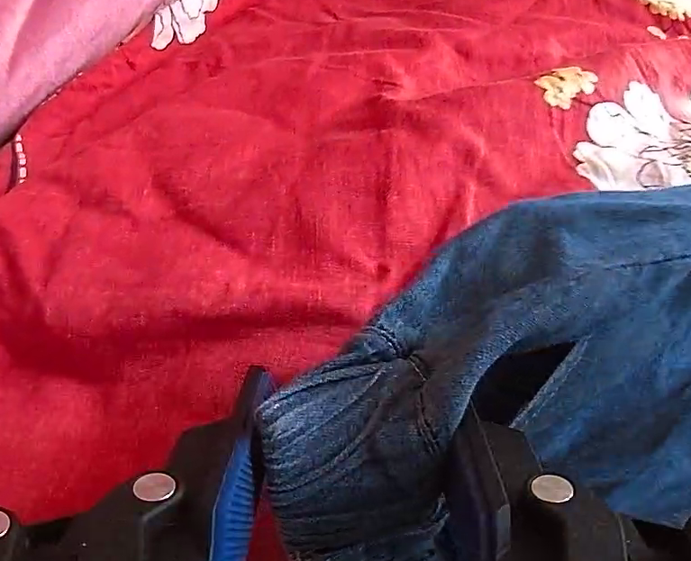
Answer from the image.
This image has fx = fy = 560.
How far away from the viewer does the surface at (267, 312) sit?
About 19.8 centimetres.

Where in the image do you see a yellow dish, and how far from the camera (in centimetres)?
Not in frame.

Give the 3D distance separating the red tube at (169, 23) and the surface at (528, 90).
Not in this picture.

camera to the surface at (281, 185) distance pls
About 22.8 centimetres.

